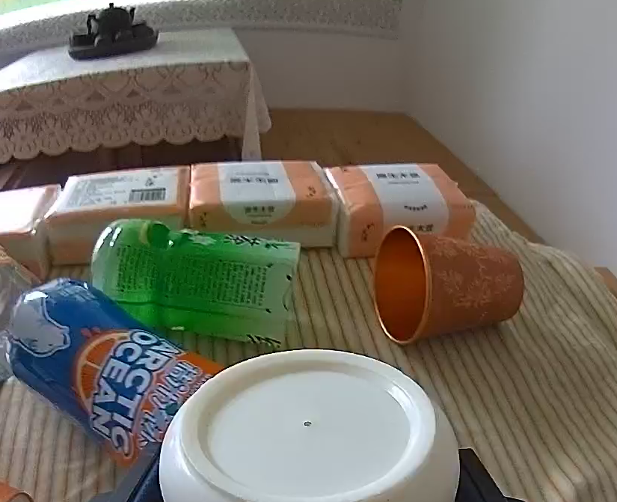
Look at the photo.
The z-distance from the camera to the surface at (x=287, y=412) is 97 mm.
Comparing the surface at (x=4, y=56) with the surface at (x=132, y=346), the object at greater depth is the surface at (x=4, y=56).
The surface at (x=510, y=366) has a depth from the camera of 280 mm.
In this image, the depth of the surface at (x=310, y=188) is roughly 362 mm.
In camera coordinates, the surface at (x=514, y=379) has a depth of 272 mm.
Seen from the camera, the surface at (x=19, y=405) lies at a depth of 222 mm.
